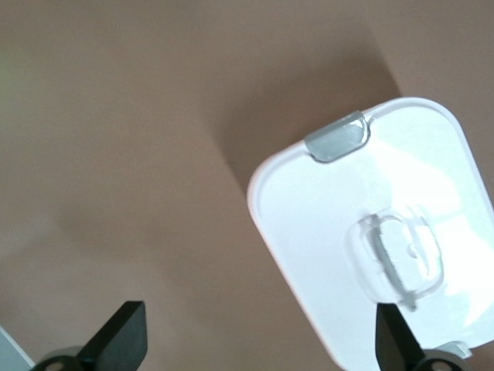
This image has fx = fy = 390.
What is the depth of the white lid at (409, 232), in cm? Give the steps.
Physical size ≈ 24.5 cm
Endpoints: (287, 280), (489, 201)
Size in pixels = √((489 − 287)² + (280 − 201)²) = 217 px
Distance from the camera = focal length × physical size / size in pixels = 390 × 24.5 / 217 = 44.0 cm
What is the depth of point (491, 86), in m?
0.534
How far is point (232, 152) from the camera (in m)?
0.575
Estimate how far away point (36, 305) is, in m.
0.668
